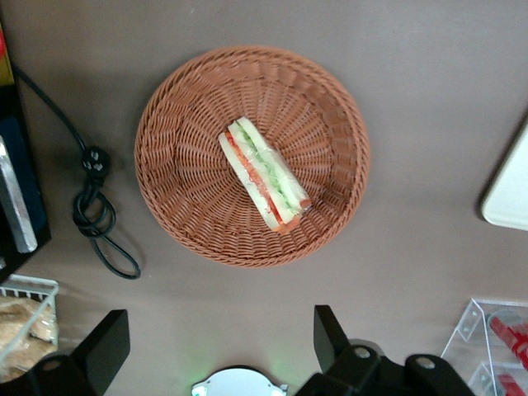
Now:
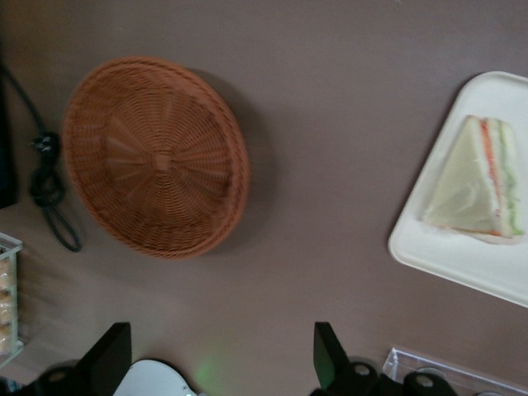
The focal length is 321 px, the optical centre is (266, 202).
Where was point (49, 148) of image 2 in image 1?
[100, 166]
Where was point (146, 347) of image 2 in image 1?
[221, 358]
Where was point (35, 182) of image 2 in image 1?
[80, 210]
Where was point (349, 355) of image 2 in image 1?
[433, 314]
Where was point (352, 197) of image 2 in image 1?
[450, 171]
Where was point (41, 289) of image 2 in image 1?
[86, 328]
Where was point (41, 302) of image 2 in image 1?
hidden
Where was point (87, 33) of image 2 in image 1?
[145, 18]
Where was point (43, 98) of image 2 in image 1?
[80, 105]
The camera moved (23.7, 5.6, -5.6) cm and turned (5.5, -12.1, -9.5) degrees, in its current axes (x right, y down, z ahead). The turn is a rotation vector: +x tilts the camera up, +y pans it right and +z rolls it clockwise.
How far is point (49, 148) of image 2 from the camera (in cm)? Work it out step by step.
Match in image 1: (100, 166)
Lens distortion: small
With the camera's turn undone = (100, 166) rotated by (-5.5, 12.1, 9.5) degrees = (184, 179)
Parallax in x = 184 - 49 = 135 px
Pixels from centre = 184 - 266 = -82 px
Depth = (focal length × move right - pixels from centre × move ahead) / parallax = (321 × 23.7 - (-82) × (-5.6)) / 135 = (7607.7 - 459.2) / 135 = 7148.5 / 135 = 53.0 cm
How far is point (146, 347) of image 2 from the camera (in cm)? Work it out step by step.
Match in image 1: (221, 358)
Lens distortion: small
With the camera's turn undone = (221, 358) rotated by (-5.5, 12.1, 9.5) degrees = (260, 391)
Parallax in x = 260 - 146 = 114 px
Pixels from centre = 260 - 266 = -6 px
Depth = (focal length × move right - pixels from centre × move ahead) / parallax = (321 × 23.7 - (-6) × (-5.6)) / 114 = (7607.7 - 33.6) / 114 = 7574.1 / 114 = 66.4 cm
